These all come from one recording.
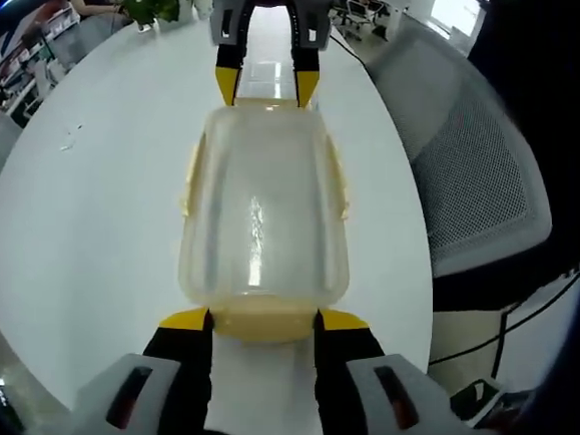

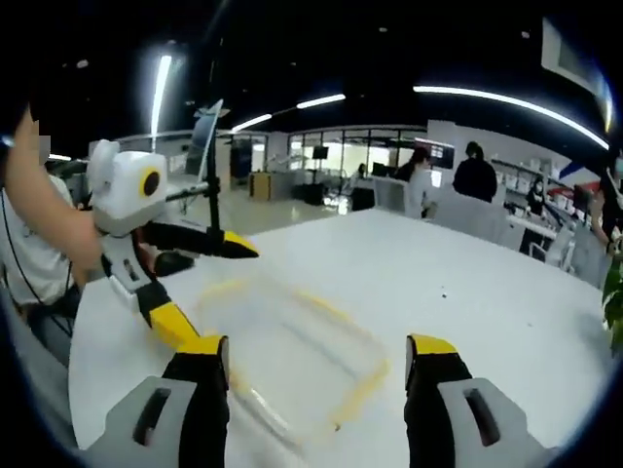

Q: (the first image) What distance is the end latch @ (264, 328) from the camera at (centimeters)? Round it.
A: Looks like 11 centimeters.
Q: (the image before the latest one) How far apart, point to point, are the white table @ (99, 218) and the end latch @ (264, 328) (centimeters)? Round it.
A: I get 25 centimeters.
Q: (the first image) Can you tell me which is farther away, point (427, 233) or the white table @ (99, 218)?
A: Point (427, 233) is the farther one.
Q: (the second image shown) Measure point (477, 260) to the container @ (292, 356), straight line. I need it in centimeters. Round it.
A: Looks like 59 centimeters.
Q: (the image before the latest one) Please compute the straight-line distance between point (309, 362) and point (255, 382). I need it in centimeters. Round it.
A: approx 5 centimeters
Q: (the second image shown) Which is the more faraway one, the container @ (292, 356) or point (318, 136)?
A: Point (318, 136) lies farther out.
